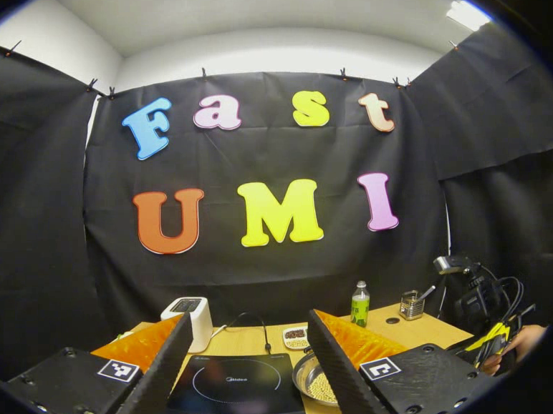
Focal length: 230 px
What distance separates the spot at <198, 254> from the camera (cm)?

Depth: 85.8 centimetres.

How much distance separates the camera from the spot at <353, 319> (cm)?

63.8 centimetres, roughly.

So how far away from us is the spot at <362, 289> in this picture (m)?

I'd say 0.652 metres.

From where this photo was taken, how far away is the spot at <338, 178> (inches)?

Looks like 39.0 inches.

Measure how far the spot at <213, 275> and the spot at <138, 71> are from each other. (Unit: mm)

About 1634 millimetres.

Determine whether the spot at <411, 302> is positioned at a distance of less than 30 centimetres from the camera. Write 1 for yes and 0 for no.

0

